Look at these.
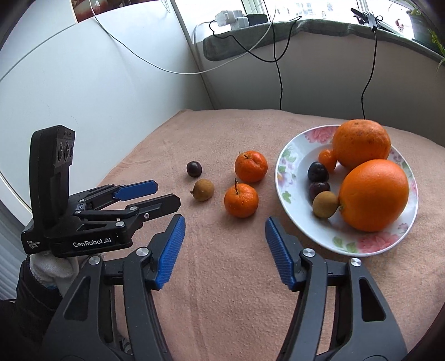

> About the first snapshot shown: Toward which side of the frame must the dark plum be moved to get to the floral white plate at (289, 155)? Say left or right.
right
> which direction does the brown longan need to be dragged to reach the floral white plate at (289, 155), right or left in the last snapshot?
right
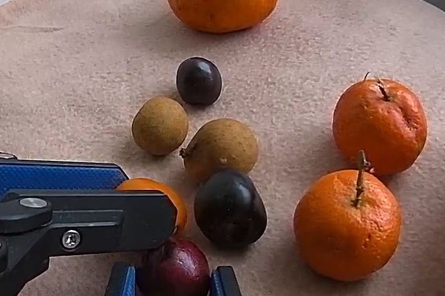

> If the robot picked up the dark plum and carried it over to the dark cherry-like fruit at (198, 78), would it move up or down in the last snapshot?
up
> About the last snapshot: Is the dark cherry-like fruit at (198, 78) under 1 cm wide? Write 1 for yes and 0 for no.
0
